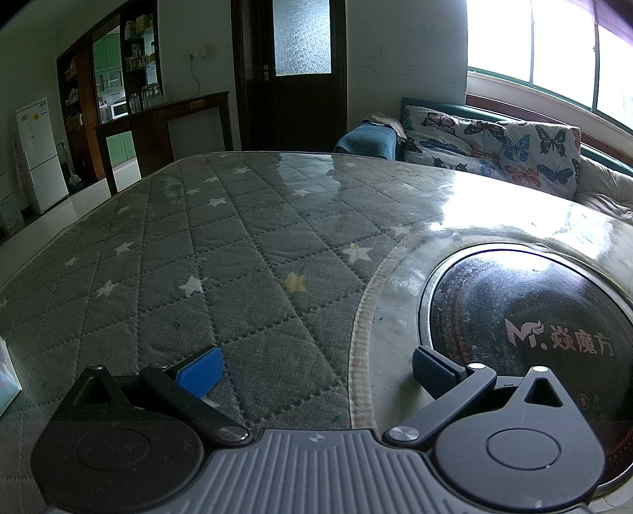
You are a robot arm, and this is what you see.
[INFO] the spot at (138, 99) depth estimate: 1.62 m.
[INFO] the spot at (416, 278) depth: 0.22 m.
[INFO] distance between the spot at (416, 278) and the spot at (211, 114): 2.38 m.
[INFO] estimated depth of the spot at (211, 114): 1.97 m.
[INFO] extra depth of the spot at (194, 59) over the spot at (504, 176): 0.43 m.
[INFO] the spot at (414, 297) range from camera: 0.20 m.
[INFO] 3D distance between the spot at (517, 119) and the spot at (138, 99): 2.80 m.
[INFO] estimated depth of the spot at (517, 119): 1.49 m.
